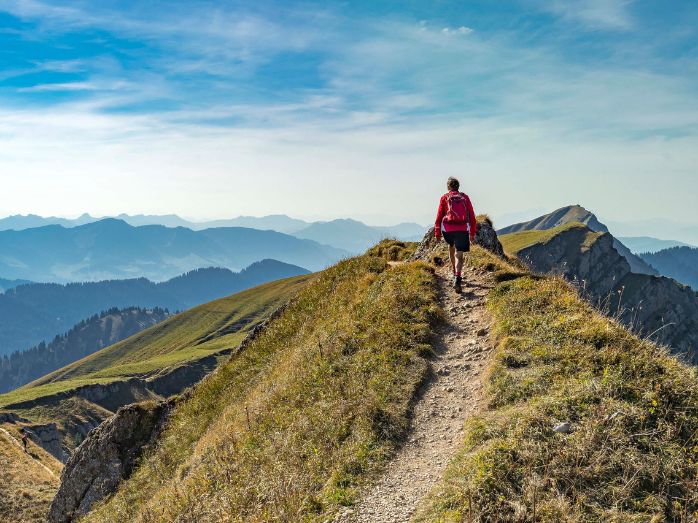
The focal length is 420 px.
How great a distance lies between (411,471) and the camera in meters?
7.60

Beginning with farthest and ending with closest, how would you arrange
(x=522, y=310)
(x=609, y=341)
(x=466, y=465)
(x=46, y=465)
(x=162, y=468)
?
(x=46, y=465) → (x=162, y=468) → (x=522, y=310) → (x=609, y=341) → (x=466, y=465)

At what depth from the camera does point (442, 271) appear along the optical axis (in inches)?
670

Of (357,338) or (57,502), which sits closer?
(357,338)

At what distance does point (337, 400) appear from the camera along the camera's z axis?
10204mm

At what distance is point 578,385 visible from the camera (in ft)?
25.6

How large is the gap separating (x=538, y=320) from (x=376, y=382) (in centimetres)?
452

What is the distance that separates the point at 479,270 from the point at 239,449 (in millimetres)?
10434

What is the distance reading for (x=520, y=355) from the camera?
9741 mm

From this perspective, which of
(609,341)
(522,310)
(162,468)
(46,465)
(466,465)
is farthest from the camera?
(46,465)

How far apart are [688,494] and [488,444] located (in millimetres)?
2651

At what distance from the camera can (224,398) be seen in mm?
17380

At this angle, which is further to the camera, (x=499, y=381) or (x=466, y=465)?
(x=499, y=381)

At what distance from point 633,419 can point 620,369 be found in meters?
1.29

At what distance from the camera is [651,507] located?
5.62 meters

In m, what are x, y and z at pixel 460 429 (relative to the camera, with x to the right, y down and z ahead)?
(2.28, 3.47, 8.55)

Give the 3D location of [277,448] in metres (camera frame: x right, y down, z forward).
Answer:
(-1.58, 4.17, 9.23)

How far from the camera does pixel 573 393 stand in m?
7.64

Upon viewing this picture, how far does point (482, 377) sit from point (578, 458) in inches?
147

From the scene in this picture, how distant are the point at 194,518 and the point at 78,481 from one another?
1439 cm

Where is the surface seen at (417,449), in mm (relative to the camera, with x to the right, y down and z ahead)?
(1356, 3745, 8268)

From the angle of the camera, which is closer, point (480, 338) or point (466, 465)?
point (466, 465)

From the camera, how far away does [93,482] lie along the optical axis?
696 inches
